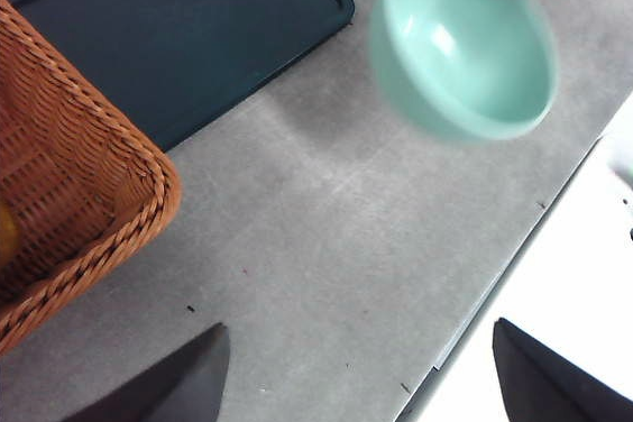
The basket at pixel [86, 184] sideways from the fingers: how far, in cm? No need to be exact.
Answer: 18cm to the left or so.
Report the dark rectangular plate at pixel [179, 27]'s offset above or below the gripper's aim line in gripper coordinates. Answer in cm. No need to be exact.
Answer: You'd move 7cm up.
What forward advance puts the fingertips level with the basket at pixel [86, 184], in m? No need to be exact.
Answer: About 0.22m.
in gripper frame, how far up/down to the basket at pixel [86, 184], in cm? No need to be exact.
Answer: Move the gripper 3cm down.
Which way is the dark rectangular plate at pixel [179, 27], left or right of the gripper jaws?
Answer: Left for the dark rectangular plate at pixel [179, 27].
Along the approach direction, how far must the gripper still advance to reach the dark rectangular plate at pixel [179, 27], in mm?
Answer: I'd say 336mm.
